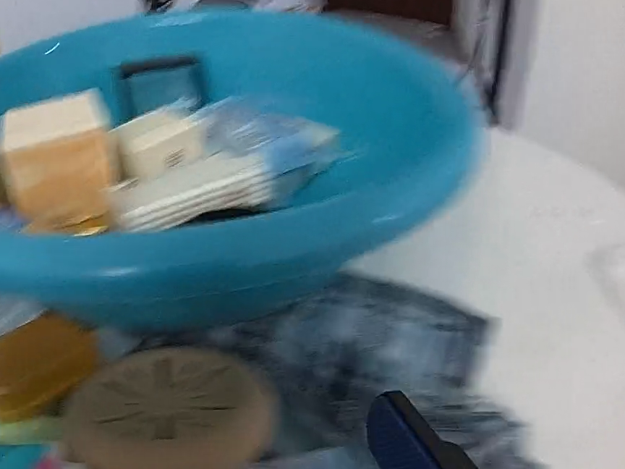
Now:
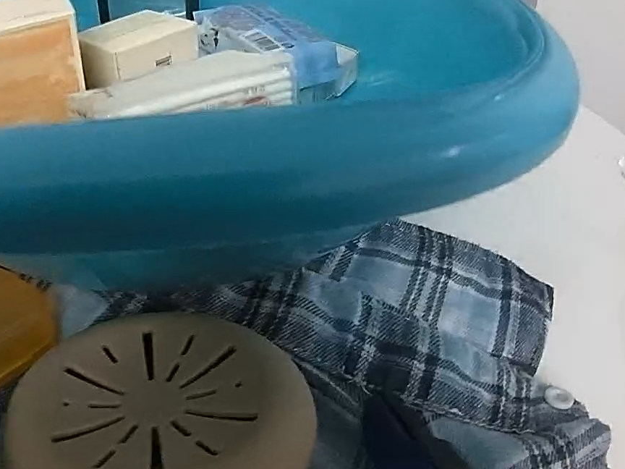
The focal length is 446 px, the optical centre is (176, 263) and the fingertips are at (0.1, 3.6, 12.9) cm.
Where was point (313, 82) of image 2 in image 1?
[293, 167]
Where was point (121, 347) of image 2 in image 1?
[147, 368]
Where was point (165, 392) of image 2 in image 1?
[174, 395]
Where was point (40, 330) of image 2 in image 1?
[89, 357]
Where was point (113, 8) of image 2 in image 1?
[137, 98]
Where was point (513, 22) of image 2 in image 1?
[442, 106]
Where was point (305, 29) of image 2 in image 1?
[288, 121]
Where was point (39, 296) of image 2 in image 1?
[87, 334]
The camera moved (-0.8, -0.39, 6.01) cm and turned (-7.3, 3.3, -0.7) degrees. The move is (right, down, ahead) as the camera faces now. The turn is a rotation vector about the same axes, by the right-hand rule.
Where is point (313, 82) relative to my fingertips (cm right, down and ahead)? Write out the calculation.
Match in image 1: (293, 167)
Lens distortion: too large to triangulate
Depth by eye ≈ 19.4 cm
Right of the camera ≈ 6.6 cm
Down from the camera ≈ -8.7 cm
From the fingertips = (right, down, depth) - fingertips = (6.6, -8.7, 19.4) - (0.1, 3.6, 12.9) = (6.5, -12.3, 6.5) cm
Is that point where the fingertips would close? no
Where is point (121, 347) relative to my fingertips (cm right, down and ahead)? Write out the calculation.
Match in image 1: (147, 368)
Lens distortion: small
Without the rotation = (147, 368) rotated by (7.3, -3.3, 0.7) degrees = (121, 309)
Parallax in y = 309 - 347 = -38 px
Pixels from centre = 309 - 263 = 46 px
Depth = (focal length × move down - pixels from centre × move ahead) / parallax = (446 × (-0.39) - 46 × 6.01) / (-38) = (-173.94 - 276.46) / (-38) = -450.4 / (-38) = 11.9 cm
Right of the camera = (x - centre x) × depth / focal length = (121 - 176) × 11.9 / 446 = -1.5 cm
Down from the camera = (y - centre y) × depth / focal length = (347 - 263) × 11.9 / 446 = 2.2 cm
From the fingertips = (right, down, depth) - fingertips = (-1.5, 2.2, 11.9) - (0.1, 3.6, 12.9) = (-1.6, -1.4, -1.0) cm
Is that point where the fingertips would close? maybe
